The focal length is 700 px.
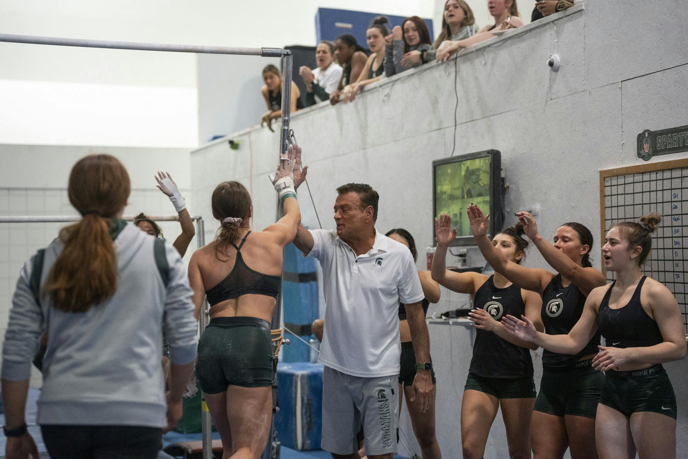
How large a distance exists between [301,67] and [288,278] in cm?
215

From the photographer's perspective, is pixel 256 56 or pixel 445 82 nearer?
pixel 445 82

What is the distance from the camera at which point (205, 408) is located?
3.91m

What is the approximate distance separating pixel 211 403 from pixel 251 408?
20 centimetres

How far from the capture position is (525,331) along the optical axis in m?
3.06

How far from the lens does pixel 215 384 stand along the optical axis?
281 cm

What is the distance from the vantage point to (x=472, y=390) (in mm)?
3469

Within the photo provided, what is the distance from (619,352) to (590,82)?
1.64 metres

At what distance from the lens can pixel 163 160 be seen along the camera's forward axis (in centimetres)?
915

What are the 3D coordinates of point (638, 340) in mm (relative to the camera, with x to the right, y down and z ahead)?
(1187, 447, 2832)

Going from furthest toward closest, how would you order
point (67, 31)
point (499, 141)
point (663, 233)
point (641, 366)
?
point (67, 31)
point (499, 141)
point (663, 233)
point (641, 366)

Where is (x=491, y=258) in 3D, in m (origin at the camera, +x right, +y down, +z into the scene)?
(0.71, 0.14, 3.40)

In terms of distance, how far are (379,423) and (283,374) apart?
2.48 metres

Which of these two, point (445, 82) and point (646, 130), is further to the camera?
point (445, 82)

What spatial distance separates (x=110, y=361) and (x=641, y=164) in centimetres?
269

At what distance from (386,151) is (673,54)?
8.28 ft

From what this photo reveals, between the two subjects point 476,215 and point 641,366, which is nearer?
point 641,366

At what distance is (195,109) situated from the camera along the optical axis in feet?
31.3

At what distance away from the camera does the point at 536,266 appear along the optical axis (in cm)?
414

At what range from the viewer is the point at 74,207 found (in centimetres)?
198

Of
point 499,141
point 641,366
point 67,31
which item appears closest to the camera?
point 641,366

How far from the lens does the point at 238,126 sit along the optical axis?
9320 mm

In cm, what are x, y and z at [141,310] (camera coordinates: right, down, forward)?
(-56, 22, 193)
